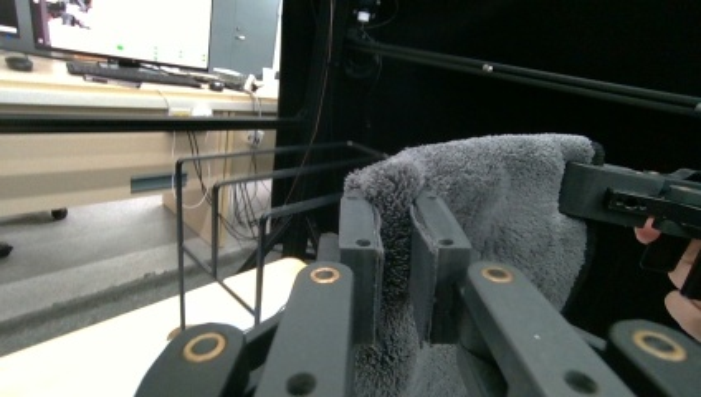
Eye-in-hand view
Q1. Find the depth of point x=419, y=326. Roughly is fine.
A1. 9 cm

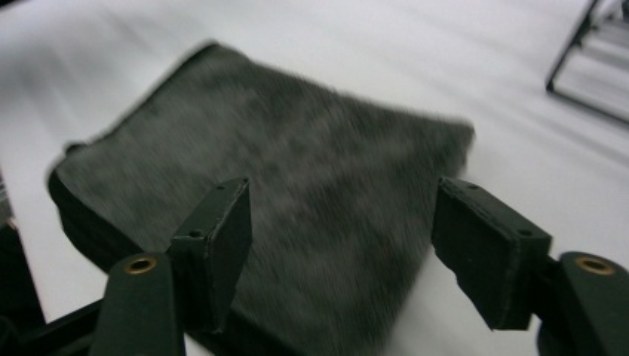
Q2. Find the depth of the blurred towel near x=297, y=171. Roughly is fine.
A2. 17 cm

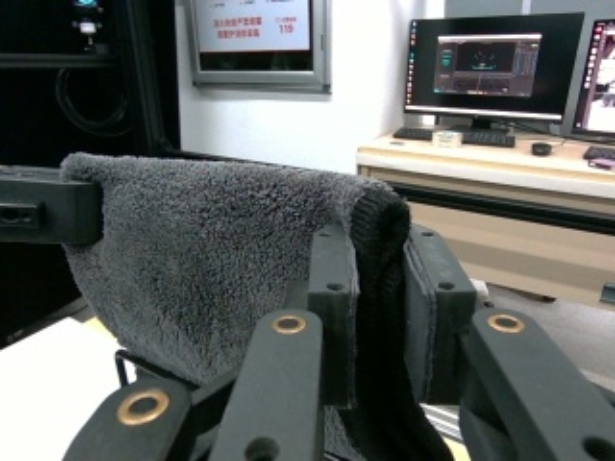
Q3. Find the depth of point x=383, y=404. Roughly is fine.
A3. 9 cm

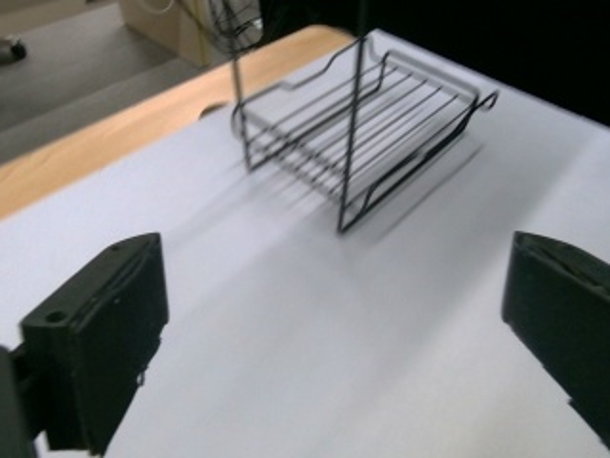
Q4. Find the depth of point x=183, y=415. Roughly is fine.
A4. 23 cm

